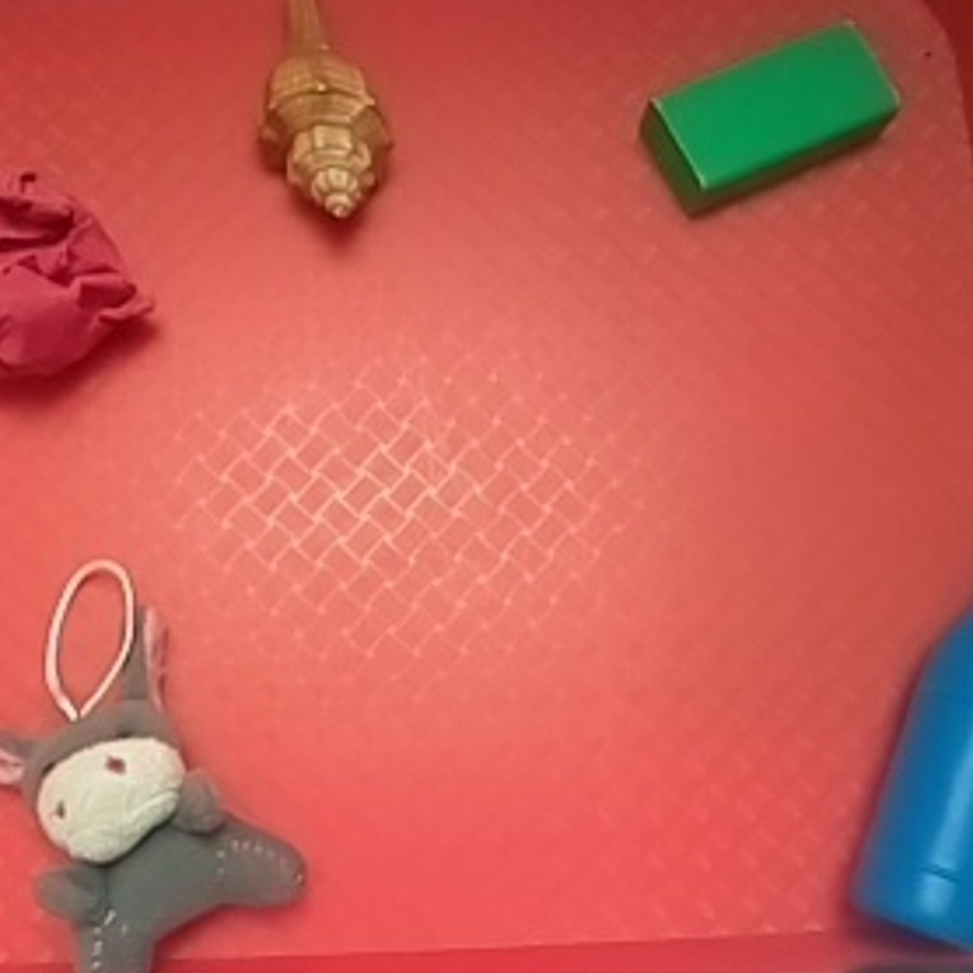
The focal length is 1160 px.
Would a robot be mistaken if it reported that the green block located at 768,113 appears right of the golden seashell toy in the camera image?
No
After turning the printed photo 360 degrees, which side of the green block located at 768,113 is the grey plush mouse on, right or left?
Left
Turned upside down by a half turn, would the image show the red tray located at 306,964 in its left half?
No
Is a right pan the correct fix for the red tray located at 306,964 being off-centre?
No
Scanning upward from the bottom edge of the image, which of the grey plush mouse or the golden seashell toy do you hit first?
The grey plush mouse
